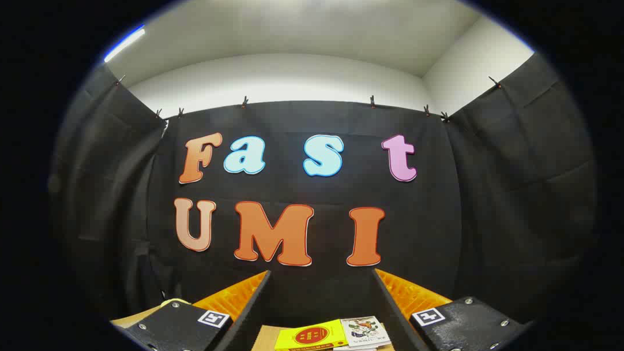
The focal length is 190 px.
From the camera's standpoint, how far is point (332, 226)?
79.0 cm

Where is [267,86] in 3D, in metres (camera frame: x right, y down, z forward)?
(-0.417, -0.960, 1.564)

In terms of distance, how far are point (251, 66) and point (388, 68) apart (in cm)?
160.7

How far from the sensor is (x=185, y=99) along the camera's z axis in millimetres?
1479

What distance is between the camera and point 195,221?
33.08 inches

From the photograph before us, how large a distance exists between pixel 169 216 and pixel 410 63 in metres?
3.027

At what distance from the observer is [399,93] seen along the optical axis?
1.662 metres

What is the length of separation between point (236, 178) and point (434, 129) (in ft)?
3.928

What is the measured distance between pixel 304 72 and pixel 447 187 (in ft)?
5.721

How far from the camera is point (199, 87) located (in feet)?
5.070

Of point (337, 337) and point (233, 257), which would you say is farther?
point (233, 257)

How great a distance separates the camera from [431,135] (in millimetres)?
960

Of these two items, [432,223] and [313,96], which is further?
[313,96]

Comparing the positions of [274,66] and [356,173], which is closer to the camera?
[356,173]

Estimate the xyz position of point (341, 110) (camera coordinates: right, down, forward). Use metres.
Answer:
(0.162, -0.436, 1.034)

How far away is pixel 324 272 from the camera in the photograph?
718mm

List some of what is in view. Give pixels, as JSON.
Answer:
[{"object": "yellow box", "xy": [310, 338]}]

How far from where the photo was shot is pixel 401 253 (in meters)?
0.726
